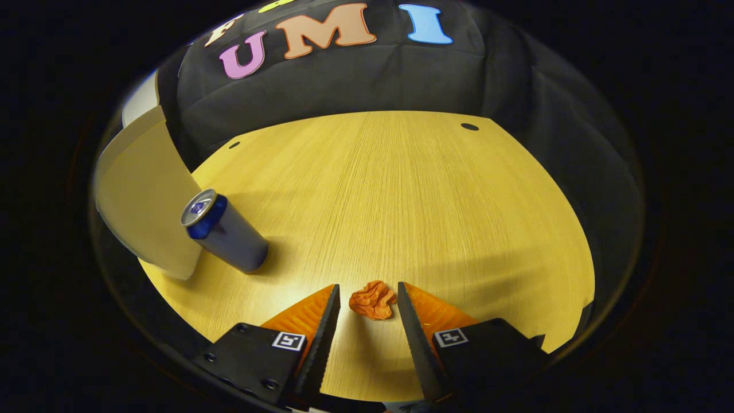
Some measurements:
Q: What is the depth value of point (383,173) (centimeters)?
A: Looks like 27.5 cm.
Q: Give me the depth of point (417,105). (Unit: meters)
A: Looks like 0.544 m.
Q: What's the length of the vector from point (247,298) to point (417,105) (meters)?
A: About 0.774 m apart.
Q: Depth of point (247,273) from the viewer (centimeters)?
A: Maybe 18.4 cm.
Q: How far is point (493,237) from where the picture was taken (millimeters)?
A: I'd say 178 mm.
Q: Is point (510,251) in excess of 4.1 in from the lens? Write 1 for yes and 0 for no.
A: 1
